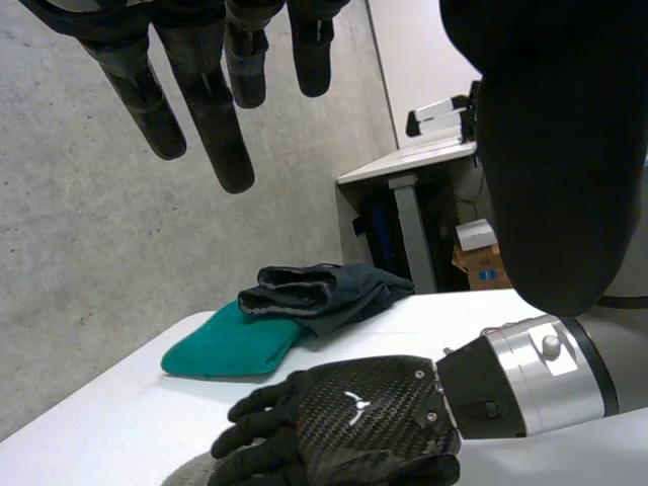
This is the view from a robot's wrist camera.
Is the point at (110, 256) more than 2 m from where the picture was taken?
no
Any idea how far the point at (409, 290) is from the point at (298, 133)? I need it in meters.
1.00
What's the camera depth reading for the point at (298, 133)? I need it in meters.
1.50
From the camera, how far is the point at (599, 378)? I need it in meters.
0.22
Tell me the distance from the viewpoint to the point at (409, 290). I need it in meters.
0.68
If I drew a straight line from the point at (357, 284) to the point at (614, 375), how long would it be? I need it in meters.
0.38
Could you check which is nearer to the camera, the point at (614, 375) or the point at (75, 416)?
point at (614, 375)
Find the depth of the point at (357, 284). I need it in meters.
0.58
